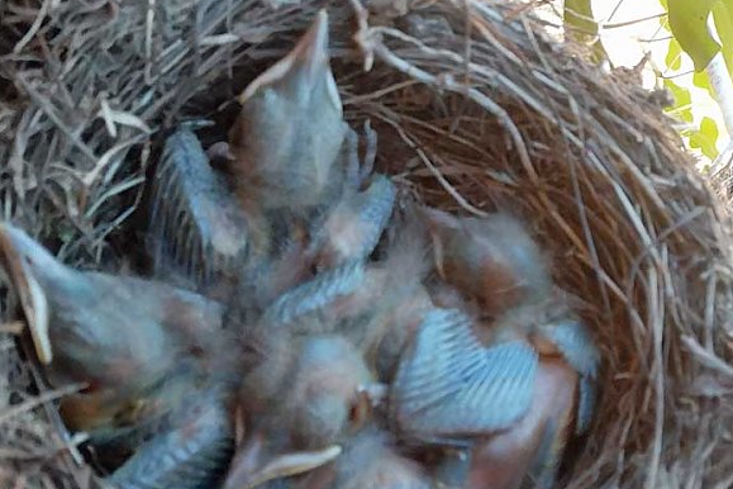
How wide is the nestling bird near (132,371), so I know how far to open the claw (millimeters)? The nestling bird near (132,371): about 38 mm.
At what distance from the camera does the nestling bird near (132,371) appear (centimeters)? Maybe 27 cm.
